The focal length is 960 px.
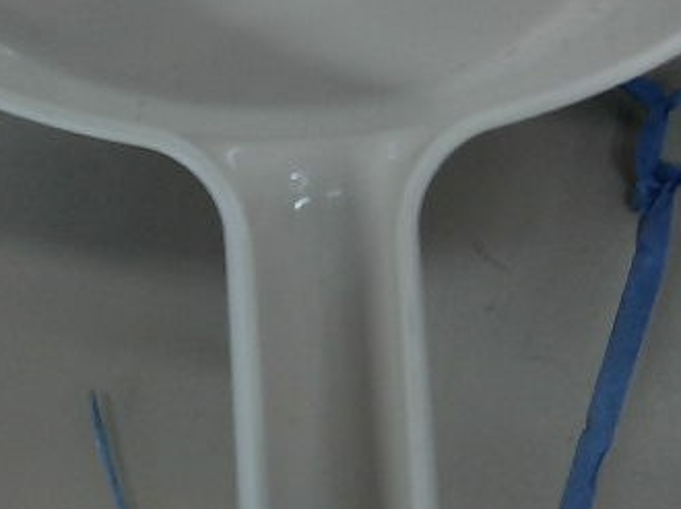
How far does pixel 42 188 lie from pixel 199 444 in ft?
0.33

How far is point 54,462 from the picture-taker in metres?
0.32

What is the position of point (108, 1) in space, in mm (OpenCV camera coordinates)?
(-49, -53, 199)

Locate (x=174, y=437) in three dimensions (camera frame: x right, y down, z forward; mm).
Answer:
(-57, 63, 322)

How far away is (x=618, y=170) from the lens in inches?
12.02

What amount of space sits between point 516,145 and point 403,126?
156mm

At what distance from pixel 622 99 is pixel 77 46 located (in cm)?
17.8

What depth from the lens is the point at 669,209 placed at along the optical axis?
30.7 cm

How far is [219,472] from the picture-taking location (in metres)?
0.32

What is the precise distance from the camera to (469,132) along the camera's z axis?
0.509ft

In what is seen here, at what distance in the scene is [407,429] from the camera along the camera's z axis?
143mm

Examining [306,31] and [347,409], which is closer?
[347,409]

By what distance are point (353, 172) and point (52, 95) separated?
2.21 inches

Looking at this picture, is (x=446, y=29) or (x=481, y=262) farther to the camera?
(x=481, y=262)

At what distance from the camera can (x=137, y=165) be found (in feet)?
1.01

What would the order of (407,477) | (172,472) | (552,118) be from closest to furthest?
(407,477), (552,118), (172,472)

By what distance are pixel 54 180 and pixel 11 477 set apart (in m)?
0.11

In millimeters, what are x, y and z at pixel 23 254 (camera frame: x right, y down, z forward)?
(-106, 0, 313)

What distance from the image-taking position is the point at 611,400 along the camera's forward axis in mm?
317

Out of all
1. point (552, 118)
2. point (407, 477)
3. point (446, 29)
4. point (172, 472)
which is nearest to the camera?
point (407, 477)

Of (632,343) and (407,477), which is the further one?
(632,343)

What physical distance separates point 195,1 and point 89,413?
167 millimetres

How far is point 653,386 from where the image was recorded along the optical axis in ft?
1.04
